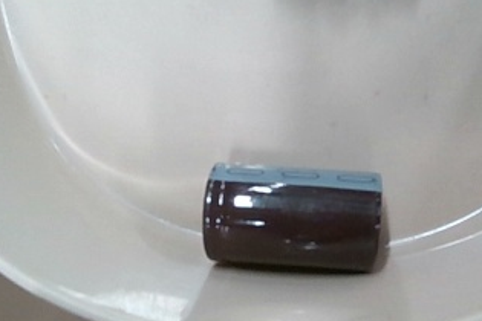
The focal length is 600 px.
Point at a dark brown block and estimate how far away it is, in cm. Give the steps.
Position in the image: (294, 217)
Edges: (202, 212), (384, 224)
Size in the image = √((384 - 202)² + (224 - 212)²) = 182 px
Physical size ≈ 5.5 cm
Depth = focal length × physical size / size in the image = 600 × 5.5 / 182 = 18.1 cm
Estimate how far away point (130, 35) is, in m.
0.207
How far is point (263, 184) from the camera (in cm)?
18.1
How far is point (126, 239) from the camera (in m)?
0.187
